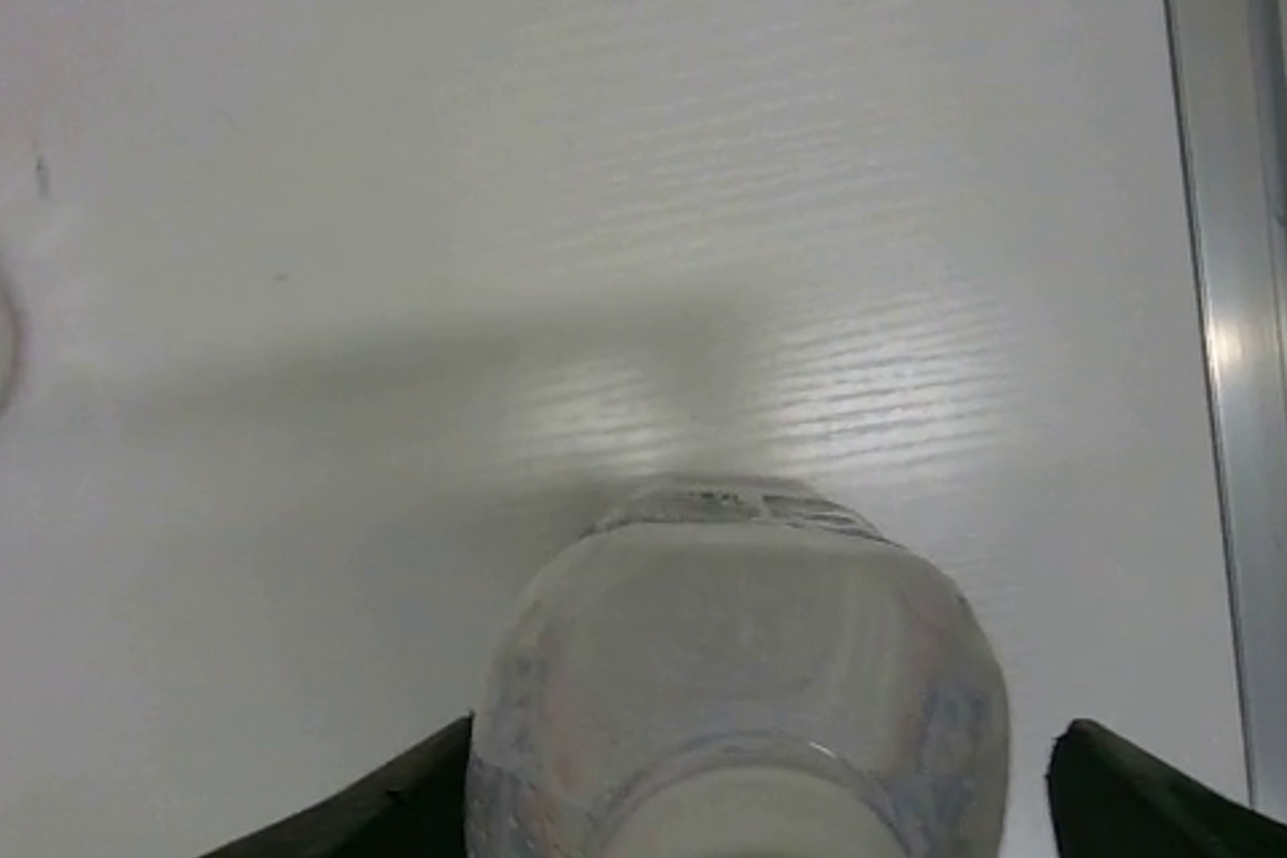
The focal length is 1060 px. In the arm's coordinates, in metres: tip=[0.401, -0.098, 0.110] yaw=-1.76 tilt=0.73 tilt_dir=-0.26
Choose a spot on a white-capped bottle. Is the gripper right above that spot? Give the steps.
White-capped bottle: at (733, 687)
Going straight down, the gripper lands at: (772, 743)
Error right in the image: about -0.005 m
Error up in the image: about 0.017 m
Image right, in the arm's axes = (cos(yaw), sin(yaw)) = (cos(-1.76), sin(-1.76)) = (-0.188, -0.982)
Image up, in the arm's axes = (-sin(yaw), cos(yaw)) = (0.982, -0.188)
Move = error right * image right + error up * image up = -0.005 * (-0.188, -0.982) + 0.017 * (0.982, -0.188) = (0.018, 0.002) m
Goal = tip + move = (0.401, -0.098) + (0.018, 0.002) = (0.419, -0.096) m
Length of the move = sqrt(0.018^2 + 0.002^2) = 0.018 m
Lined up (within 0.02 m)? 0.018 < 0.02, so yes
